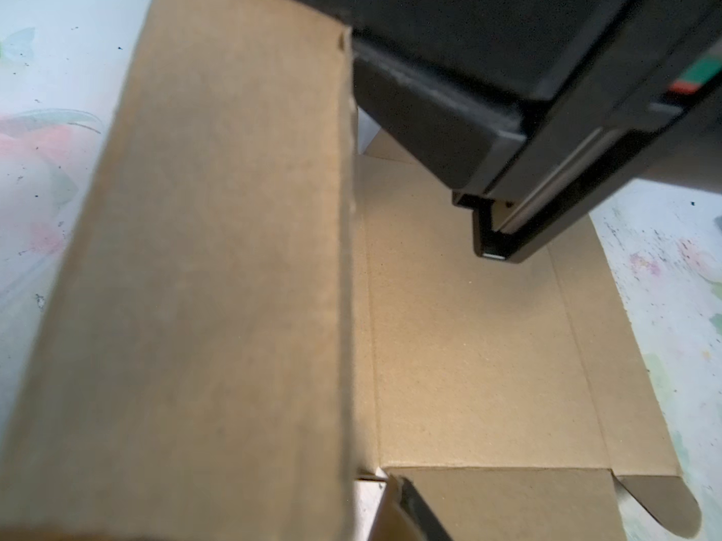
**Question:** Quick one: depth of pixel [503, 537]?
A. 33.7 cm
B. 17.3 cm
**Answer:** B

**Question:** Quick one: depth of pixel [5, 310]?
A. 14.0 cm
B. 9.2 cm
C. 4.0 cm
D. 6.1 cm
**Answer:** A

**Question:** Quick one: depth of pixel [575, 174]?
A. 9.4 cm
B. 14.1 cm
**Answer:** A

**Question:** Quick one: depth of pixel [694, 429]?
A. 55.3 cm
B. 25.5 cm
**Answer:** B

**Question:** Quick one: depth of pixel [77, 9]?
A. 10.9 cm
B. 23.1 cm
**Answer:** B

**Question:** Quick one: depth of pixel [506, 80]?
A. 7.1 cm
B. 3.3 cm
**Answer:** A

